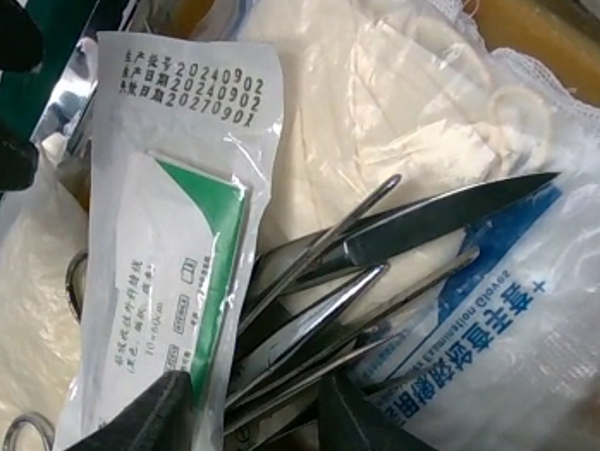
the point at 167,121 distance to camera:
0.155m
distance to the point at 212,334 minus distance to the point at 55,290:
-0.049m
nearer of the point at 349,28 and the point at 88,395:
the point at 349,28
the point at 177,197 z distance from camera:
0.151m
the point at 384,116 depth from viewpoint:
0.131m
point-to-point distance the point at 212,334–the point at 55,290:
0.072m
